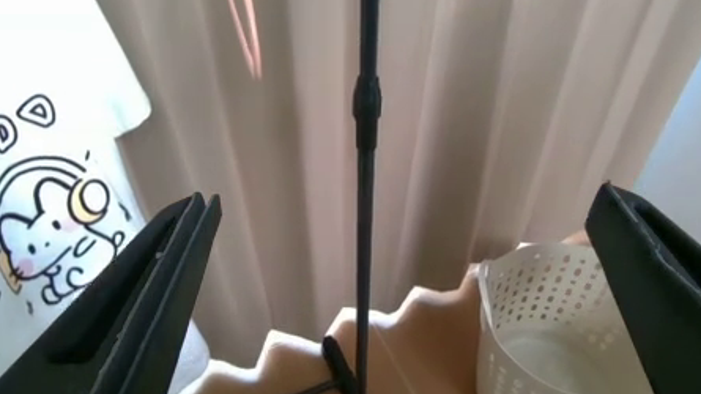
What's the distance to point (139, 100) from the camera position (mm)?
about 700 mm
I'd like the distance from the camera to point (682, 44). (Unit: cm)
about 116.0 cm
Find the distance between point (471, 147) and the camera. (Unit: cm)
about 107.3 cm
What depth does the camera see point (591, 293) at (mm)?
about 1174 mm
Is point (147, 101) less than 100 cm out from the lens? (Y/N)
Y
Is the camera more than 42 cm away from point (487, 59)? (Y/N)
Y
